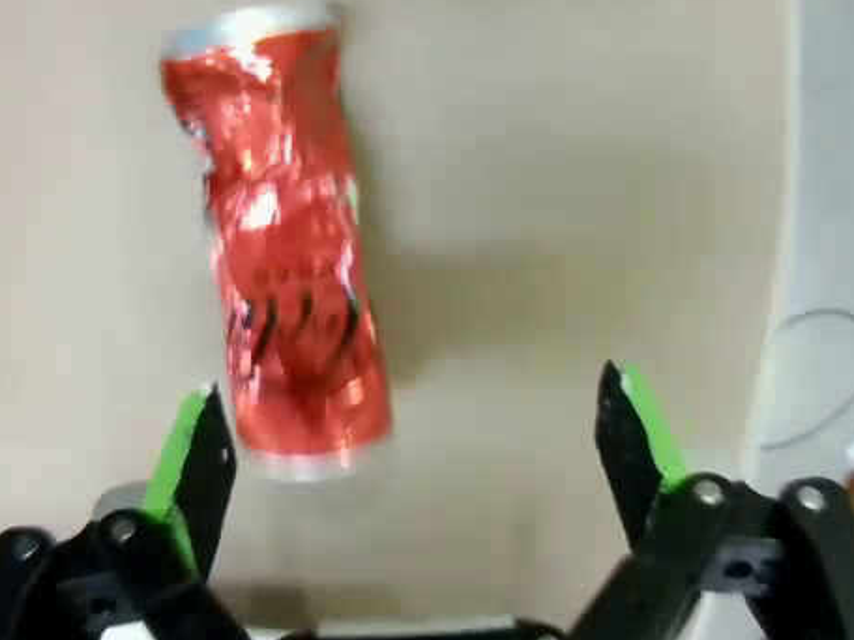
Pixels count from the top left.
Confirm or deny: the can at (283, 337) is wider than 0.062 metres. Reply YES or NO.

NO

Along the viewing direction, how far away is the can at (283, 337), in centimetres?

approx. 18.7 centimetres

